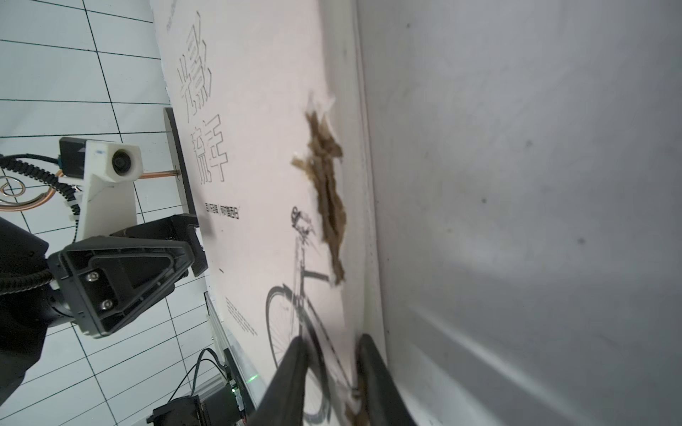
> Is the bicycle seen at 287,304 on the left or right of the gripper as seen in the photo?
Left
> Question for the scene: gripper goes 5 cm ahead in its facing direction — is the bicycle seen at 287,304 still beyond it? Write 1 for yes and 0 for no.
0
